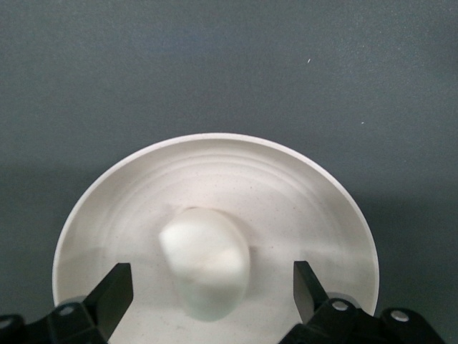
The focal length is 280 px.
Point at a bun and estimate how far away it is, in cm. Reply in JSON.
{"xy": [207, 261], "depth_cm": 18.3}
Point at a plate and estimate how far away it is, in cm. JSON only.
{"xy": [215, 143], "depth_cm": 16.3}
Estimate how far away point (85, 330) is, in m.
0.089
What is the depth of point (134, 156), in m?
0.160
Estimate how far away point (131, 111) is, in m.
0.166
